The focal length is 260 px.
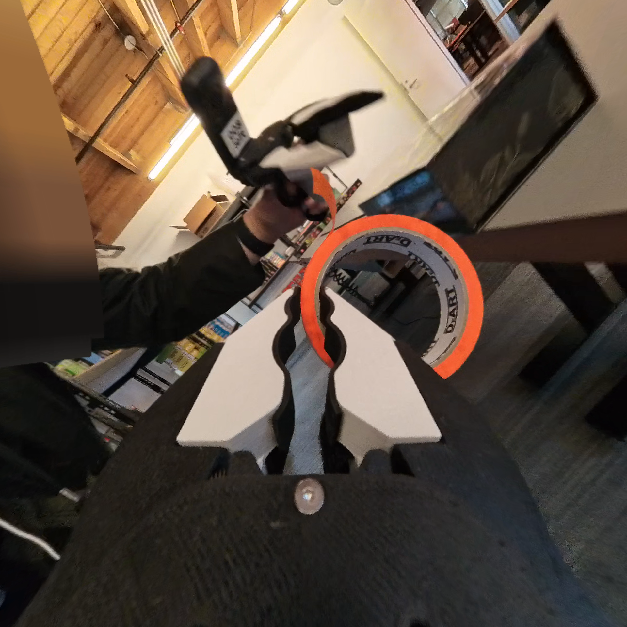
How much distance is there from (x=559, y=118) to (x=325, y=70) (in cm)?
549.3

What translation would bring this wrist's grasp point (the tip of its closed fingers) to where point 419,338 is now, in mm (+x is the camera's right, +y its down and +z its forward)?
(565, 144, 1245)

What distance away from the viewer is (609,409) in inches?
25.64

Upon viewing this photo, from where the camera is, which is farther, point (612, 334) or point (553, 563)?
point (612, 334)

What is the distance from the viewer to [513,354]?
36.78 inches

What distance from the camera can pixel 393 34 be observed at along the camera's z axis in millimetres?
4108

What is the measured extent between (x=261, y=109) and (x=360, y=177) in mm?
1915

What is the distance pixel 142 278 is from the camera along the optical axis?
41.3 centimetres

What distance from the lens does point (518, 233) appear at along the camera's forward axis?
15.4cm

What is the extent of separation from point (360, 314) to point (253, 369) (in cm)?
5.0

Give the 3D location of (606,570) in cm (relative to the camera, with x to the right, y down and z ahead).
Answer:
(56.0, 49.0, 50.2)

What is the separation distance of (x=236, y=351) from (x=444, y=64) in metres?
6.232

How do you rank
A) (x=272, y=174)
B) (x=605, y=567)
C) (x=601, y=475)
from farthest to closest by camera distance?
(x=601, y=475)
(x=605, y=567)
(x=272, y=174)

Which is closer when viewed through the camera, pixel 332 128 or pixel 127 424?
pixel 332 128

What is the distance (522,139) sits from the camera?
0.558 ft

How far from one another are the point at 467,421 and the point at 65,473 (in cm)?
35.1

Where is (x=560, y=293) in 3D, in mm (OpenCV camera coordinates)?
(714, -58, 760)

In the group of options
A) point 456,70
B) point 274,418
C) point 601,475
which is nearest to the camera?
point 274,418

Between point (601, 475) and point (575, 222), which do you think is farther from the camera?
point (601, 475)

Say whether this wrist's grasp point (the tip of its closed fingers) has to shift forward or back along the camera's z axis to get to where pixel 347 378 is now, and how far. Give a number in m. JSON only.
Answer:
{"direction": "back", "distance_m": 0.073}

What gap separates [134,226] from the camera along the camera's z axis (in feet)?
13.842

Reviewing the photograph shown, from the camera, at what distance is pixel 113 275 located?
39.8 centimetres

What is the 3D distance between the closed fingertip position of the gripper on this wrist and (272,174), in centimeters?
16.4

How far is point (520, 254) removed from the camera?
16.7 cm

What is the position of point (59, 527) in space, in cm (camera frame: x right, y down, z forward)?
(-21.9, 18.5, 22.7)

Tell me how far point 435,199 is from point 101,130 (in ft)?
12.805

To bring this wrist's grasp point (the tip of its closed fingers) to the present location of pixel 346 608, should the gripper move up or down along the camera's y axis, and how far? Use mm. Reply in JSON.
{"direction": "down", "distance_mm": 56}
